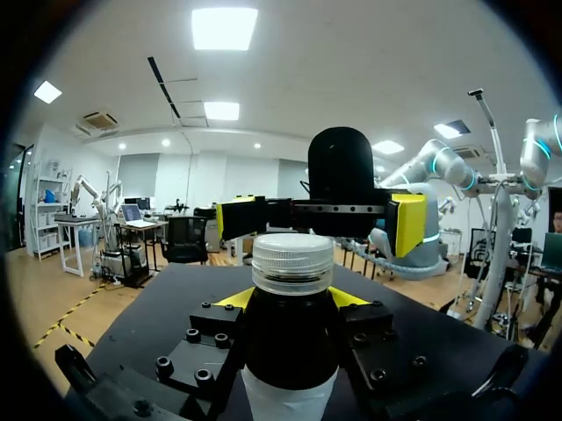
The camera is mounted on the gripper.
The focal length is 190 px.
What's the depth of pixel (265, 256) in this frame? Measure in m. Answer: 0.078
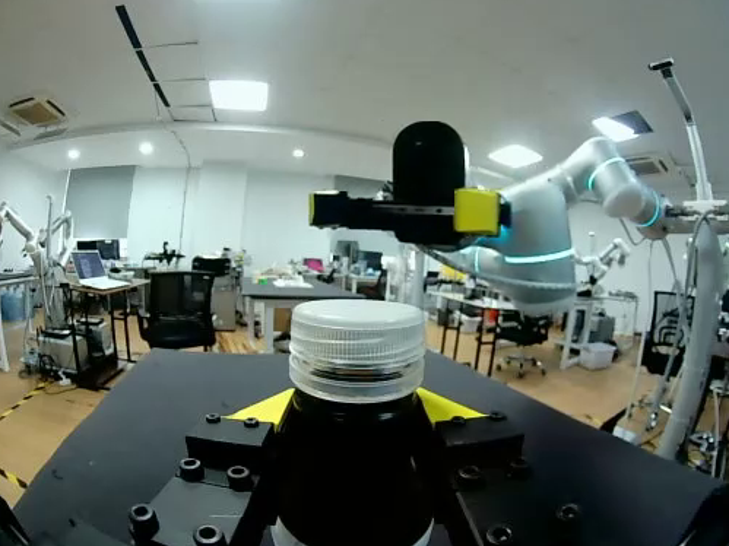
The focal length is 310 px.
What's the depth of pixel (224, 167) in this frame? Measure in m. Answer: 3.362
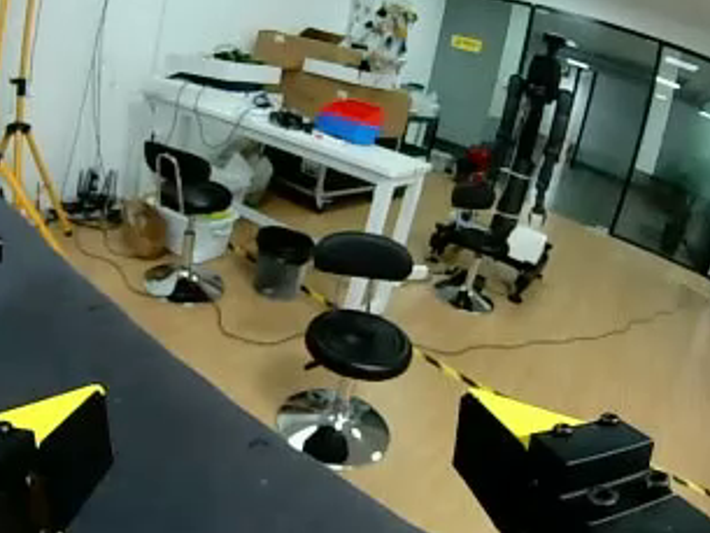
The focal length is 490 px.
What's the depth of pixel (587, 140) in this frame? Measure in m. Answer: 4.503
